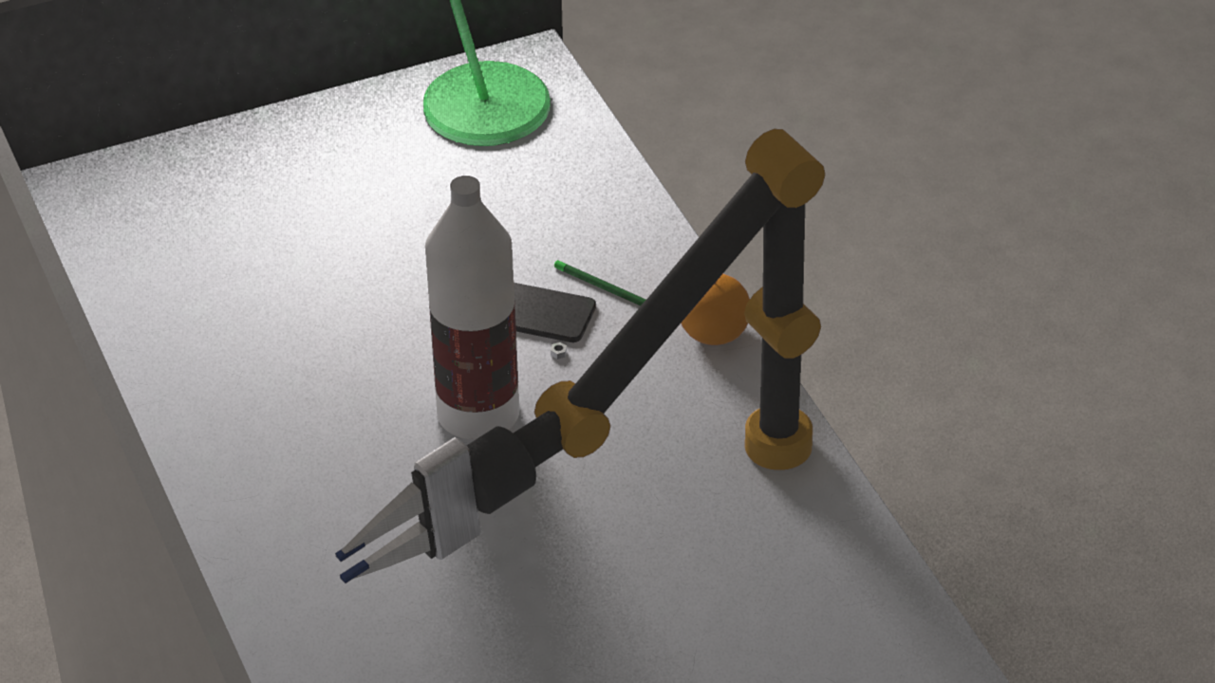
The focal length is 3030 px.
[request] Is the bottle located at column 472, row 316 at a shallower depth than the point at column 459, row 92?
[reply] Yes.
[request] does the camera sit more than 5 metres from the point at column 626, row 377
[reply] No.
[request] Depth estimate for the point at column 471, row 269, please.
[reply] Around 3.03 metres.
[request] Estimate the camera's range to the point at column 464, row 354.
[reply] Around 3.11 metres.
[request] Could you tell me how far apart the nut located at column 558, row 350 and the point at column 479, row 74 really are?
[reply] Around 0.43 metres.
